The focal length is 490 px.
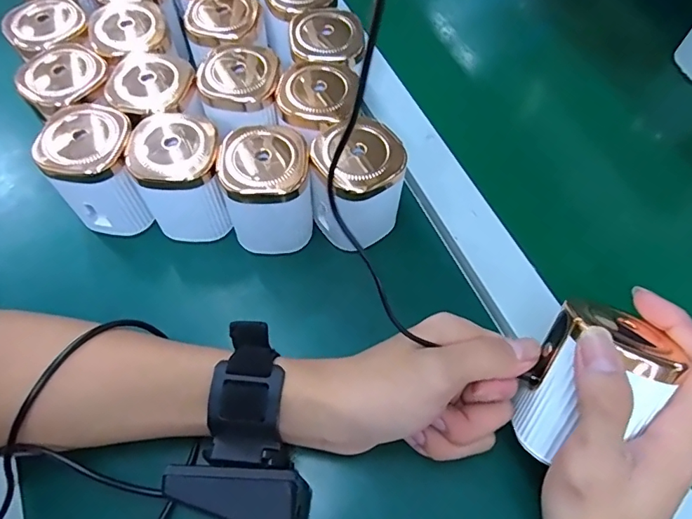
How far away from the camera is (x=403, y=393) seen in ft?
0.749

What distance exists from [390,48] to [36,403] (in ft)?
2.446

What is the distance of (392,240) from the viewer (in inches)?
14.20

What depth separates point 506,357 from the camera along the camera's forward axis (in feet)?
0.800

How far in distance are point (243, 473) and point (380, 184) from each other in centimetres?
17.5

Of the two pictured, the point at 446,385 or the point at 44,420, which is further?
the point at 44,420

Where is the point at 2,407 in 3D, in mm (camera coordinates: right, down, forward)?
(-186, 80, 267)

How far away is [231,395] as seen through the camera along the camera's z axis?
0.795 ft

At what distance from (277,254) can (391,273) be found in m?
0.083

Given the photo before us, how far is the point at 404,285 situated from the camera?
1.172ft

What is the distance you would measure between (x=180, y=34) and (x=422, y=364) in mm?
341

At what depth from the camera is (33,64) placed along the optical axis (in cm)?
33.2

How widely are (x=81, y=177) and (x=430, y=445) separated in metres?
0.252

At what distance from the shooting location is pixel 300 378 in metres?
0.248

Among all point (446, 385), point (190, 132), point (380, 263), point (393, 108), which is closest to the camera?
point (446, 385)

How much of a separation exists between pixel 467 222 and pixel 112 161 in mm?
240

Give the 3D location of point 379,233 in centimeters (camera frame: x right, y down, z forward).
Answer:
(2.4, -1.8, 35.1)

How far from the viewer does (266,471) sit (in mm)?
243

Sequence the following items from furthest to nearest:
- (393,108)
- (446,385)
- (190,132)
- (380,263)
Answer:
1. (393,108)
2. (380,263)
3. (190,132)
4. (446,385)

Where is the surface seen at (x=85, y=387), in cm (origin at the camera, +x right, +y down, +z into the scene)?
(-13.2, 6.5, 25.0)

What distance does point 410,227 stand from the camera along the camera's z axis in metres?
0.367

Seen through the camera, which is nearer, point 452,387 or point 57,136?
point 452,387
